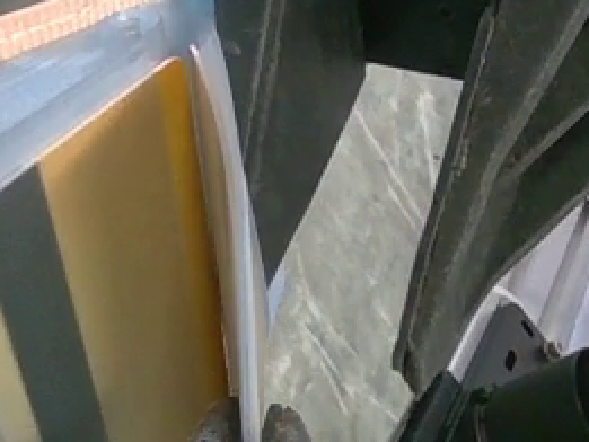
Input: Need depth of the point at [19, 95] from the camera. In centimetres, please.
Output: The camera is 13.3 cm from the point at [19, 95].
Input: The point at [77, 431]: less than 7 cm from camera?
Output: Nope.
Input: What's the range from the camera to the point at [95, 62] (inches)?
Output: Roughly 5.5 in.
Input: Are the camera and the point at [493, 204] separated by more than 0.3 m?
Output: Nope.
